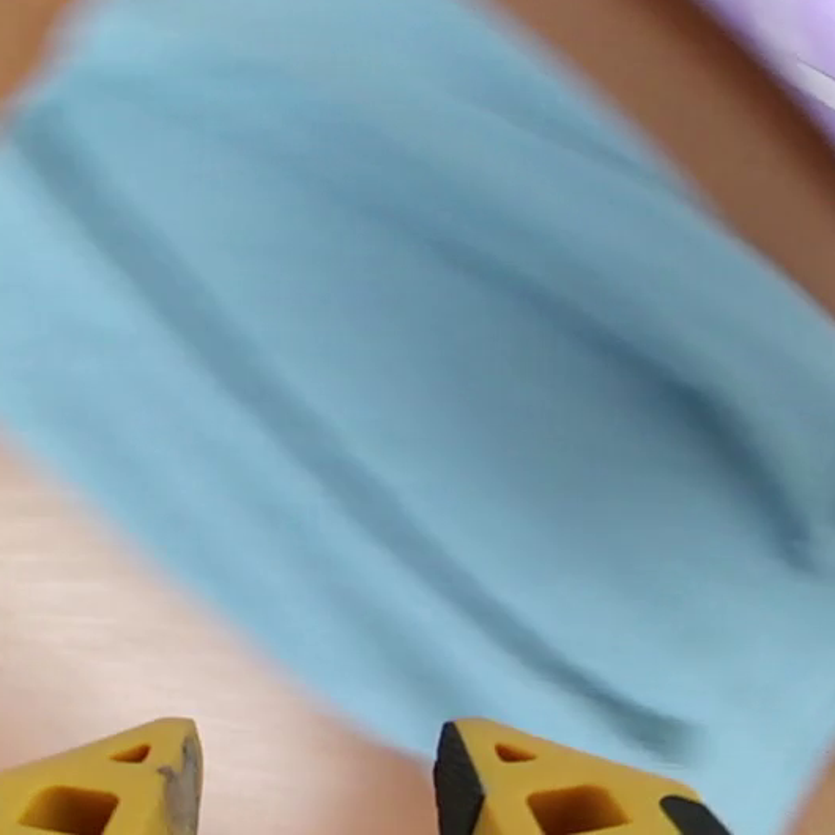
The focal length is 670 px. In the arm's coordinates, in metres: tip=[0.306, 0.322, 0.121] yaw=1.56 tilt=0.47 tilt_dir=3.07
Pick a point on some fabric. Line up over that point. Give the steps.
Fabric: pixel (306, 268)
Where the gripper would land: (341, 557)
Gap right in the image ≈ -0.009 m
Gap up in the image ≈ 0.087 m
Image right, in the arm's axes = (cos(yaw), sin(yaw)) = (cos(1.56), sin(1.56)) = (0.011, 1.000)
Image up, in the arm's axes = (-sin(yaw), cos(yaw)) = (-1.000, 0.011)
Move = gap right × image right + gap up × image up = -0.009 × (0.011, 1.000) + 0.087 × (-1.000, 0.011) = (-0.087, -0.008) m
New position = tip + move = (0.306, 0.322) + (-0.087, -0.008) = (0.219, 0.314) m
Length of the move = √((-0.087)² + (-0.008)²) = 0.087 m
Lined up to begin with (within 0.02 m)? 0.087 ≥ 0.02, so no
